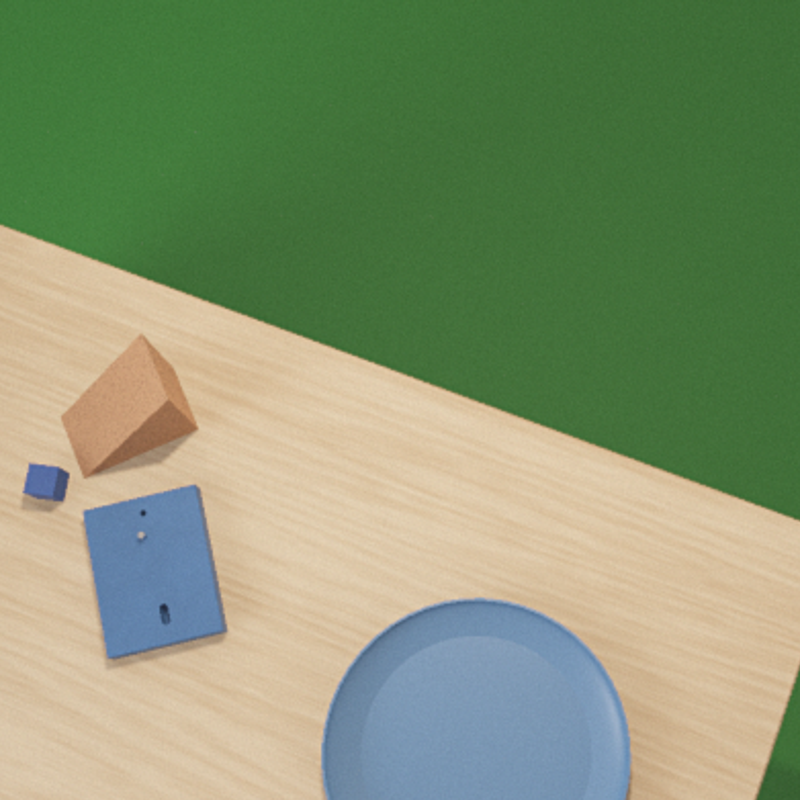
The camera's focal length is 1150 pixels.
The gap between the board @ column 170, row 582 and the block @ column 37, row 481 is 0.9 inches.
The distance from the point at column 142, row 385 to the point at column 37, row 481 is 4.8 inches.
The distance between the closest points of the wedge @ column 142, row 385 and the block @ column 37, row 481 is 0.3 inches.
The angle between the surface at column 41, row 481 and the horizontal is 1°.
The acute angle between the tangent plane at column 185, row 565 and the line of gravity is 90°.
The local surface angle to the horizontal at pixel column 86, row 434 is 41°.
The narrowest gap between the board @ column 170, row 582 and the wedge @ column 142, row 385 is 1.2 inches.
